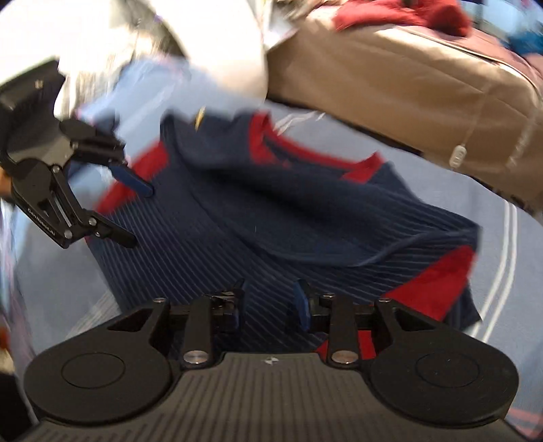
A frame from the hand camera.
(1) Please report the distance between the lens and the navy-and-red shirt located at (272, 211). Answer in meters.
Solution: Roughly 0.230 m from the viewpoint.
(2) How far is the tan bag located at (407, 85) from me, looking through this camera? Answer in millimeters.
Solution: I'd estimate 708 mm.
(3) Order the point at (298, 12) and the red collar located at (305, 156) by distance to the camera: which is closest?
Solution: The red collar located at (305, 156).
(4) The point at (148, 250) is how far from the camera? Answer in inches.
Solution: Looks like 9.0 in.
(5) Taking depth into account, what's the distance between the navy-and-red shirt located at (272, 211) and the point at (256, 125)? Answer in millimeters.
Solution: About 126 mm apart.
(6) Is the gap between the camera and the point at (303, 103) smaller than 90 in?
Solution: Yes.
